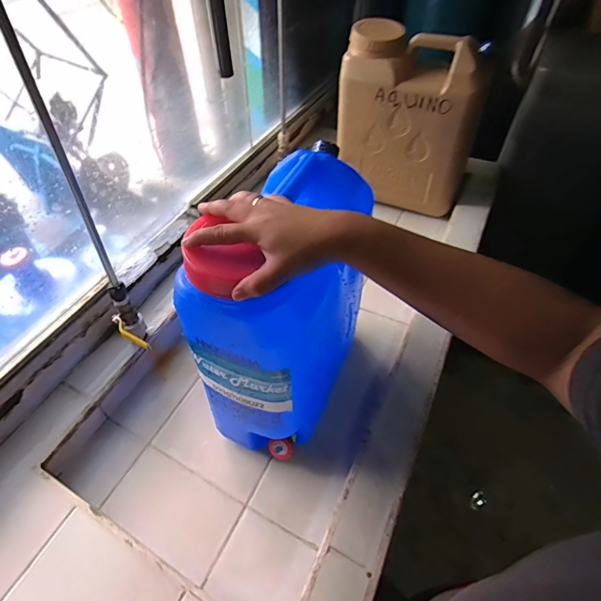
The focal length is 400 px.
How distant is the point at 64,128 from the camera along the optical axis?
6.846 ft

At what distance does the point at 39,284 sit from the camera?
87.5cm

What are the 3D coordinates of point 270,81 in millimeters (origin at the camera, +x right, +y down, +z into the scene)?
(-91, -654, 1138)

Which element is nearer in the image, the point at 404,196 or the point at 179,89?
the point at 404,196

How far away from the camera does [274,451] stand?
642 millimetres

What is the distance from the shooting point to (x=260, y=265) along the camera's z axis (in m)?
0.368

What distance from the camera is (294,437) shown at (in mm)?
660

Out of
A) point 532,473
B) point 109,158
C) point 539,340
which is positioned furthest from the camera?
point 109,158

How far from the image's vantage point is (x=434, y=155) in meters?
0.926

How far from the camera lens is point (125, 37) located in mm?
1833

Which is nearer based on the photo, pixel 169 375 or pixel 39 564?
pixel 39 564

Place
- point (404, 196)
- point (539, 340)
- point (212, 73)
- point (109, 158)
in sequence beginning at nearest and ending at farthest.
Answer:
point (539, 340)
point (404, 196)
point (212, 73)
point (109, 158)

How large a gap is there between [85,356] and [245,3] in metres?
1.028

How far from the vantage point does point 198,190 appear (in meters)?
0.892

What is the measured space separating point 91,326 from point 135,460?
0.251 meters

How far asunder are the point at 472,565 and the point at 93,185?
2.700 meters

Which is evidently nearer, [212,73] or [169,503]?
[169,503]

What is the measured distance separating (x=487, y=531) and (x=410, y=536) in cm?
30.2

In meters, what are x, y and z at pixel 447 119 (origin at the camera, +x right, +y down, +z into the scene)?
(0.318, -0.396, 0.858)

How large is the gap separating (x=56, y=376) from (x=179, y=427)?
0.760 ft

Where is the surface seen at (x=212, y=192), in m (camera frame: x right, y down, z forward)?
(-0.216, -0.263, 0.936)

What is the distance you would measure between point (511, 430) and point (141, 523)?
3.575 feet

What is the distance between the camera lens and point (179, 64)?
1.874 meters
